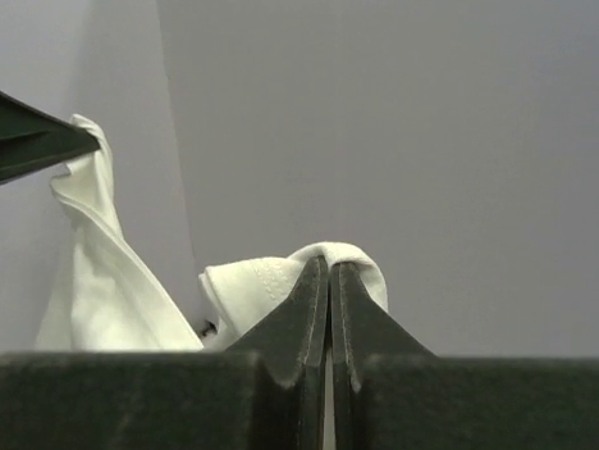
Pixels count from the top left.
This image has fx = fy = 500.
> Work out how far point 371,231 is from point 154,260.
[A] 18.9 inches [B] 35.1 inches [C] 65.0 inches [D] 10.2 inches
A
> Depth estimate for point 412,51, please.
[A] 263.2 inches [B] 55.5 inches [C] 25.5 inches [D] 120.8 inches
C
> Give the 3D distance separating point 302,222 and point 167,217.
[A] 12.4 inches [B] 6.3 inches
A
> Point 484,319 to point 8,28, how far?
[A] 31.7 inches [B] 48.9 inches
A
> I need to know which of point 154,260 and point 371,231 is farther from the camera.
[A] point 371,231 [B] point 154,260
B
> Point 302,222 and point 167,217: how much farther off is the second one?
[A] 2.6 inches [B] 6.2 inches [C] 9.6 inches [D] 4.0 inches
B
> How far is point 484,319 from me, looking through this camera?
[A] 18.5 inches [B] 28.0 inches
B
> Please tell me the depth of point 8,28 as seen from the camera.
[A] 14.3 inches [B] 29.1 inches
B
